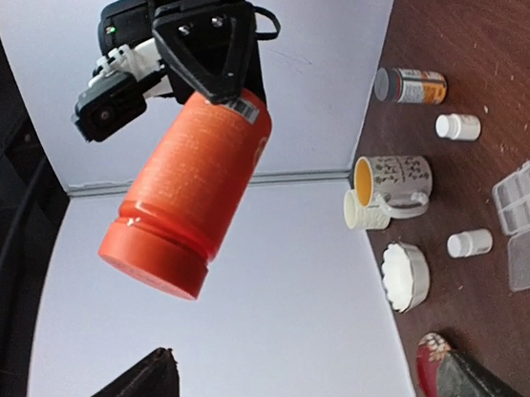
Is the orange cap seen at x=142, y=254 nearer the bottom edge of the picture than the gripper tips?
no
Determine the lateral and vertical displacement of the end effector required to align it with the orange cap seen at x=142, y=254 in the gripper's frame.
left 0.067 metres / up 0.021 metres
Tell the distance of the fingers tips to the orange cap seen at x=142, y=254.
roughly 0.078 metres
